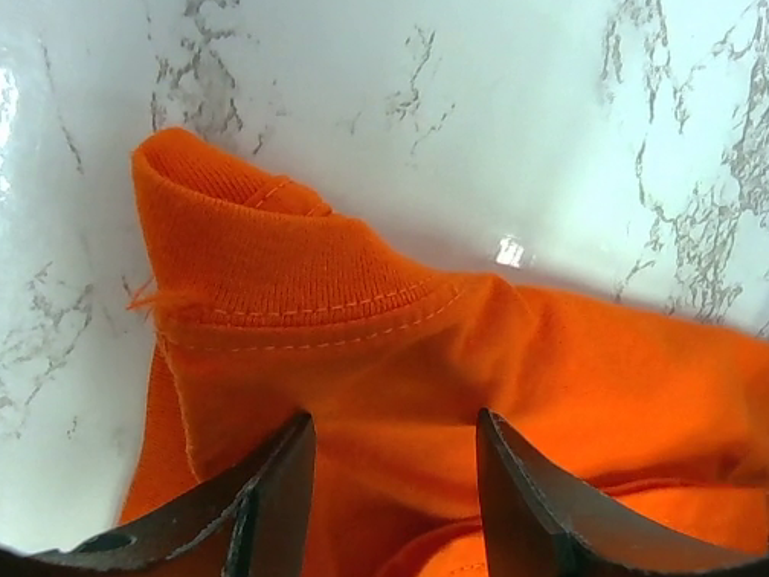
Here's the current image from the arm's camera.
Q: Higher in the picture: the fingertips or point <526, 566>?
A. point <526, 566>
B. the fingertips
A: B
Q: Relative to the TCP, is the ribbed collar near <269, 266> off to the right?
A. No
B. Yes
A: A
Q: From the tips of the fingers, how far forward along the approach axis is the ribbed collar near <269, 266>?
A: 0.5cm
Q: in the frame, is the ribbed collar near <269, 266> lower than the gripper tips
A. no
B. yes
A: A
